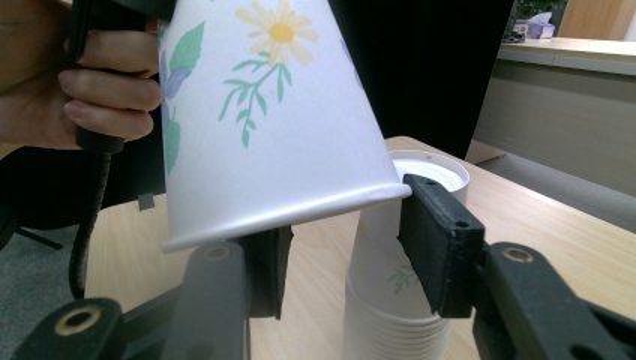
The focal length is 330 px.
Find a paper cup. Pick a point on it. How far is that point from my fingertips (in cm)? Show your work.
Where the fingertips would meet: at (343, 198), depth ≈ 11.2 cm
Paper cup: at (270, 119), depth ≈ 9.4 cm
Forward = object depth - fingertip depth = 9.4 - 11.2 = -1.8 cm
Right of the fingertips ≈ -2.2 cm
Down from the fingertips ≈ -2.4 cm
Total distance = √(forward² + right² + down²) = √((-1.8)² + (-2.2)² + (-2.4)²) = 3.7 cm
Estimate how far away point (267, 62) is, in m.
0.098
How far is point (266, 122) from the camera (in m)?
0.094
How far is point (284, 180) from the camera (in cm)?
9.1
